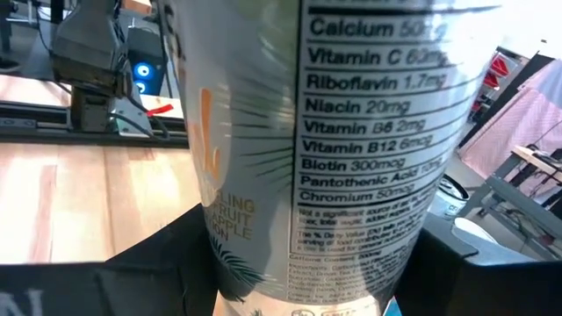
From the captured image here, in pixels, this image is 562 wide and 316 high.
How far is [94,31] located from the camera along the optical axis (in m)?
0.348

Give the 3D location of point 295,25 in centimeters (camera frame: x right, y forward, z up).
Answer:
(0.2, 4.2, 1.9)

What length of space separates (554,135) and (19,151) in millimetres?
4747

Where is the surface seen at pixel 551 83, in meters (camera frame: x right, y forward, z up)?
(3.312, 3.445, 0.869)

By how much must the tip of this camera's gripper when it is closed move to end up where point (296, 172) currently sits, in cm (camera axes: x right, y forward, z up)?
(-0.7, -5.6, 1.5)

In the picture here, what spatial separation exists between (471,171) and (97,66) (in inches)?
176.81

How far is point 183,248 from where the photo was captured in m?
0.065

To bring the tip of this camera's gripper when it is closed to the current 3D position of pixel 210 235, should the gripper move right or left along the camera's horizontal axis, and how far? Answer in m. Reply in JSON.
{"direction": "left", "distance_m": 0.028}

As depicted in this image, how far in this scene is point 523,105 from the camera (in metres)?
3.592

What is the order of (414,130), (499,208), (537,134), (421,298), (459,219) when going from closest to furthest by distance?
(414,130) < (421,298) < (459,219) < (499,208) < (537,134)

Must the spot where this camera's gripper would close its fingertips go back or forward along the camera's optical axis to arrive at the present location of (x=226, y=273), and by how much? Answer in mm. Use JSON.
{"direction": "back", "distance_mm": 37}

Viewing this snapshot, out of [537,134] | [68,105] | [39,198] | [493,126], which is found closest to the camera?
[39,198]

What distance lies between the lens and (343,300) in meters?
0.069

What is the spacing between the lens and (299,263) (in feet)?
0.203

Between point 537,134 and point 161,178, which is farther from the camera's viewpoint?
point 537,134

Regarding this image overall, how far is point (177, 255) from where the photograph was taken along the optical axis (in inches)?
2.43

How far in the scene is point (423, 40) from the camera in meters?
0.043

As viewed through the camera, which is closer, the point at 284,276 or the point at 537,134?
the point at 284,276

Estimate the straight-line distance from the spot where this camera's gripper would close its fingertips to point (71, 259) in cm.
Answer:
30.1

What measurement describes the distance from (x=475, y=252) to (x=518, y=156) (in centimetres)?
277.3

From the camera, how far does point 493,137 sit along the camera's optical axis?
379.0 centimetres

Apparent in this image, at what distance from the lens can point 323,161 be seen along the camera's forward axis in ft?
0.168

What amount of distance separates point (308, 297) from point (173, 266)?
0.103 feet

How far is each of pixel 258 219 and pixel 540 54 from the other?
5109 millimetres

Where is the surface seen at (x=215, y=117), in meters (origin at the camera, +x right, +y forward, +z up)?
(-0.012, 0.054, 0.007)

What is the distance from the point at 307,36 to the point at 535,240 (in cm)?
312.0

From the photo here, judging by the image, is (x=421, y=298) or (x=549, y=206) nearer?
(x=421, y=298)
